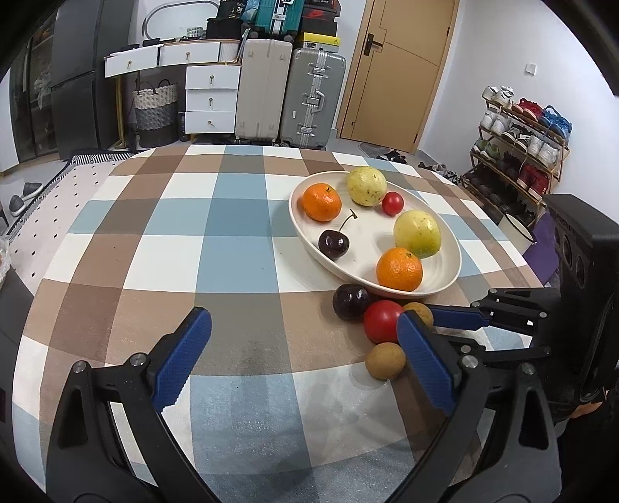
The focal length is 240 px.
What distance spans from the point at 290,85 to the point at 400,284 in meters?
1.59

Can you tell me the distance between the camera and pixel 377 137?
7.438ft

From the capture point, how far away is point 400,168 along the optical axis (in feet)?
1.69

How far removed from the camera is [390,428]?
12.6cm

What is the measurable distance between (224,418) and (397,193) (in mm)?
334

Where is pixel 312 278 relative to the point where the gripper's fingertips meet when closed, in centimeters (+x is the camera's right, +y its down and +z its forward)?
(0.9, -0.1, 9.5)

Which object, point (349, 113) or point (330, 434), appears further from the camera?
point (349, 113)

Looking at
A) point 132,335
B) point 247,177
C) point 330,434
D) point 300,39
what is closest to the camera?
point 330,434

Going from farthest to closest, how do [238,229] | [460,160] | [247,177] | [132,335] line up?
1. [460,160]
2. [247,177]
3. [238,229]
4. [132,335]

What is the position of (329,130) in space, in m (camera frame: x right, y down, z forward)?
(0.194, -0.816, 1.595)

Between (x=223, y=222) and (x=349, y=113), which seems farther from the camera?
(x=349, y=113)

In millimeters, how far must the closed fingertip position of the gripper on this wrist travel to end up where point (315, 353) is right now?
64

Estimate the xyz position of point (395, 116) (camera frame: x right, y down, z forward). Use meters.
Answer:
(0.975, -1.326, 2.104)

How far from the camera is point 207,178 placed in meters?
0.32

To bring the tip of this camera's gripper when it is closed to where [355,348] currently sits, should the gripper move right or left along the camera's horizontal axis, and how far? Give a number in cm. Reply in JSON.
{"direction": "right", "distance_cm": 4.3}

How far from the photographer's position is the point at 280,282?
0.21 metres

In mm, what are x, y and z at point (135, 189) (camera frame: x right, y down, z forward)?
(-244, -79, 279)

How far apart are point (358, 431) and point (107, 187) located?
43.1 centimetres

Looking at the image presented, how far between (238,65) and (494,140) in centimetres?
198.1

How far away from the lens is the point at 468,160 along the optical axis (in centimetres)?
172.7

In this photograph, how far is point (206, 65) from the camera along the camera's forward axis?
116.9 centimetres

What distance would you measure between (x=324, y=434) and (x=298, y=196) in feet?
0.82

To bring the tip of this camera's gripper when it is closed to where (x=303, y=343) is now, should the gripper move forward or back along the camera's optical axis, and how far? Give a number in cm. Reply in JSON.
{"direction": "forward", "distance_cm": 4.4}

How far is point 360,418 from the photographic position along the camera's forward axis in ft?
0.44

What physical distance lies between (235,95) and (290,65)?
435 mm

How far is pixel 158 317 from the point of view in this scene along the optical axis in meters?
0.16

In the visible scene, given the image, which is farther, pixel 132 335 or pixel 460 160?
pixel 460 160
